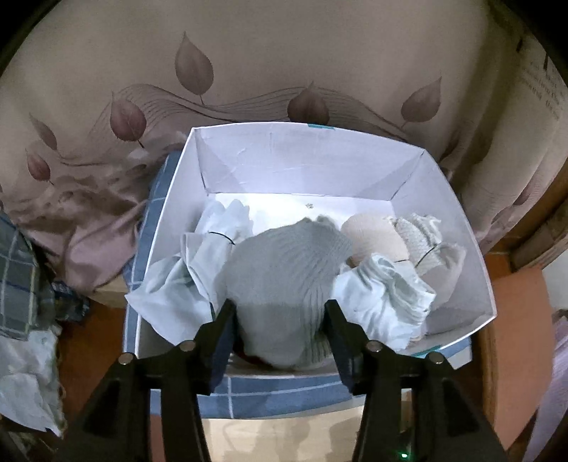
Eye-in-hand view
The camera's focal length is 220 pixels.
Tell which is farther away: the spot at [393, 79] or the spot at [252, 300].
the spot at [393, 79]
distance camera the spot at [301, 127]
approx. 0.216 metres
So how far is the spot at [145, 260] from the spot at [383, 331]?
approx. 0.275 metres
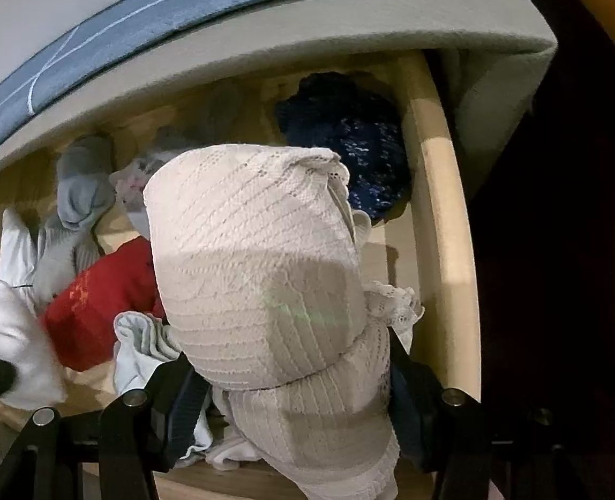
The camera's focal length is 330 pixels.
Tell which is farther away: the spot at [207, 49] or the spot at [81, 225].
the spot at [81, 225]
distance camera the spot at [200, 22]
approx. 0.095 metres
So how far is the spot at [200, 22] from the spot at [188, 176]?
approx. 0.063 metres
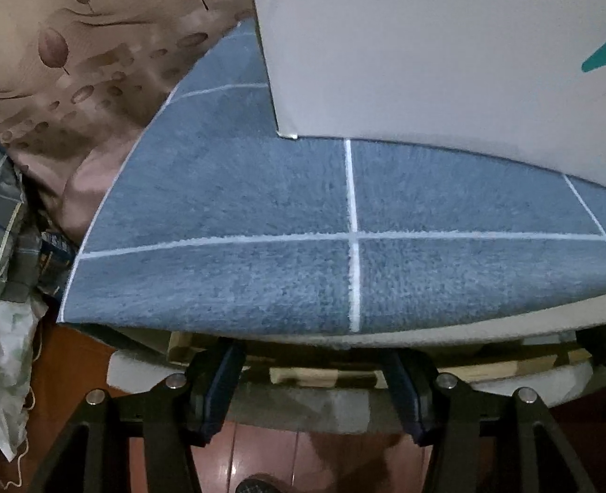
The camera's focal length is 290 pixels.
Tell which is farther away: the spot at [381, 304] or the spot at [355, 487].
the spot at [355, 487]
distance camera the spot at [258, 15]
approx. 0.082 metres
So how far is the spot at [293, 107] from the spot at [258, 15]?
approx. 0.046 metres
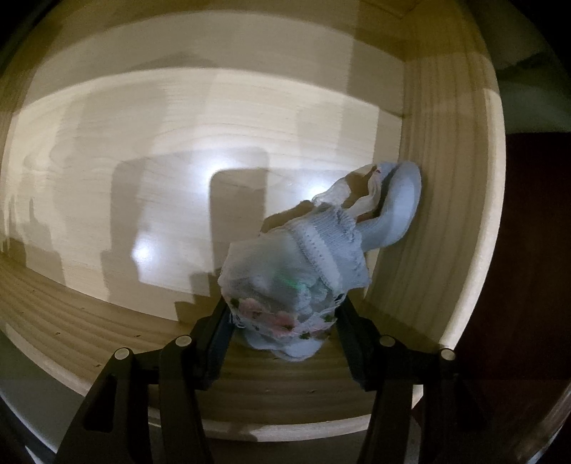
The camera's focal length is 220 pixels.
Tell which is farther away: the spot at [170, 322] or the spot at [165, 353].
the spot at [170, 322]
distance camera the spot at [290, 314]
approx. 0.086 metres
So how far is the spot at [404, 382] from the spot at [165, 353]?
approx. 0.084 metres
